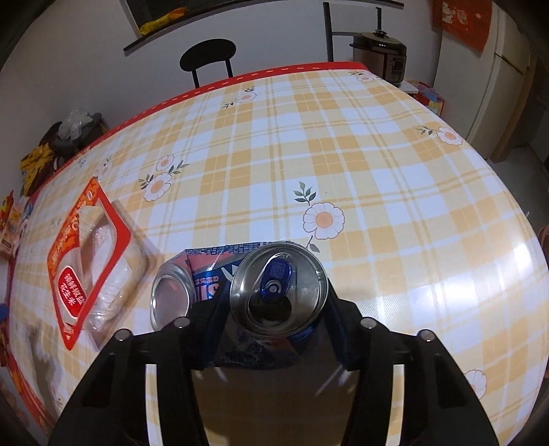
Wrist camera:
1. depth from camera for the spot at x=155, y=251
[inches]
6.5 inches
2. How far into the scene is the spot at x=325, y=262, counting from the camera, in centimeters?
13.5 centimeters
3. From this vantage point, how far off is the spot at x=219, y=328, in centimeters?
8.7 centimeters
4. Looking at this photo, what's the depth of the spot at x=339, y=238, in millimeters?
141 millimeters
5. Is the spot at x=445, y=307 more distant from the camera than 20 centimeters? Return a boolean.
false
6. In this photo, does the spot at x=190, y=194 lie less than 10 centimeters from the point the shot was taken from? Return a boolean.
false
